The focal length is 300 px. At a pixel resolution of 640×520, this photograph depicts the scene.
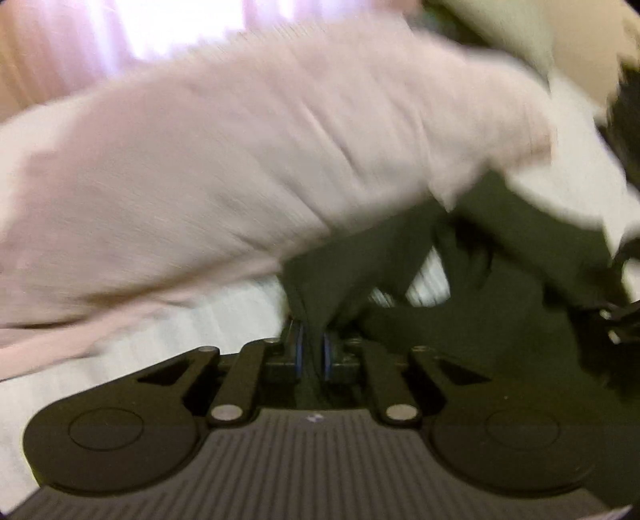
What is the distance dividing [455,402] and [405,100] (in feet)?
1.02

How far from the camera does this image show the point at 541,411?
0.168 ft

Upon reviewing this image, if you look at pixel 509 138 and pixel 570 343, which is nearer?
pixel 570 343

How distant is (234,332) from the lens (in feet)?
0.66

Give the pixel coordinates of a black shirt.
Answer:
(500, 320)

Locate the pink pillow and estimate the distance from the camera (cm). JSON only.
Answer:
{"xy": [240, 160], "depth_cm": 21.2}

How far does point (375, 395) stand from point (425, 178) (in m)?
0.24

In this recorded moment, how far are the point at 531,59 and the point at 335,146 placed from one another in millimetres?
755

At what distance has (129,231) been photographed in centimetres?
17.7

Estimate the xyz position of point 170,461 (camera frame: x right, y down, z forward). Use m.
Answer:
(-0.028, 0.038, 0.043)

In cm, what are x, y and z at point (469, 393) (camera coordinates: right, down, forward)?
(3.9, 3.3, 6.5)

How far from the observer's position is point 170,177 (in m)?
0.19

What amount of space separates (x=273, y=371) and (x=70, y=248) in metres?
0.18

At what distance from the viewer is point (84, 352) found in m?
0.15

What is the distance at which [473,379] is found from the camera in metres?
0.08

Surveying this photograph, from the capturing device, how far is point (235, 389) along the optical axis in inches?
2.85

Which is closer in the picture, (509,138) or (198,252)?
(198,252)

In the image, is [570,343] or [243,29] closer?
[570,343]

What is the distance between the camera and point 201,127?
21.8 centimetres
